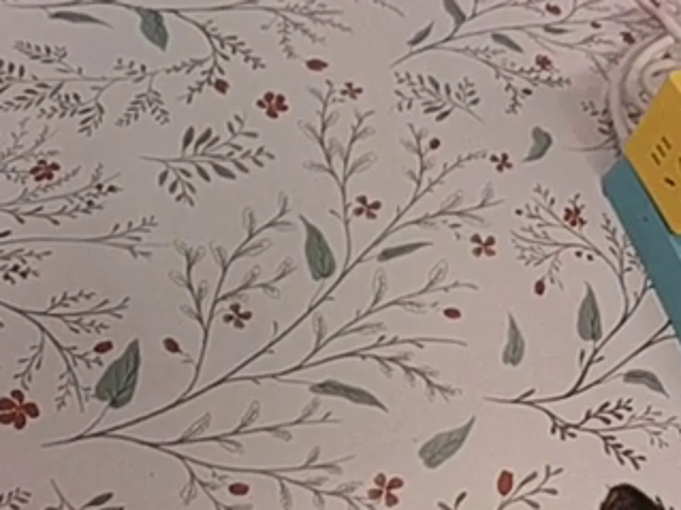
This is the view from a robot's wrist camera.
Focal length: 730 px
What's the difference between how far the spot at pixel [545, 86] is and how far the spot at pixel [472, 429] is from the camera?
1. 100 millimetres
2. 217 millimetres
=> 1
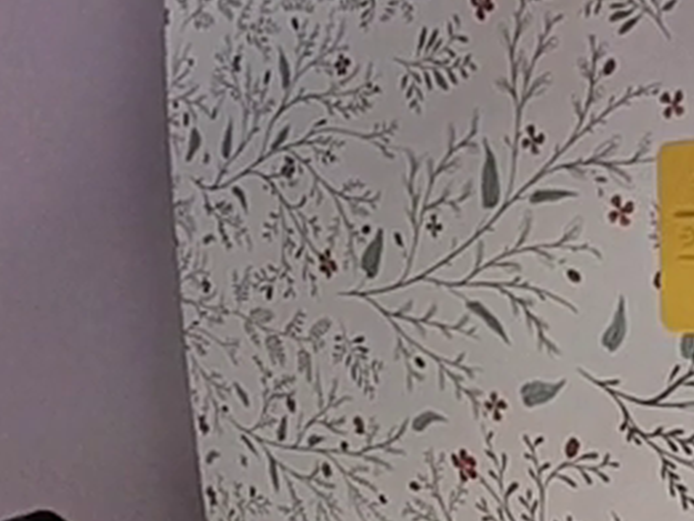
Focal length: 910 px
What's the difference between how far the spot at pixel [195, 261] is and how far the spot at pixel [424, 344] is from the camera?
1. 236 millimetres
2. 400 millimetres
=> 1
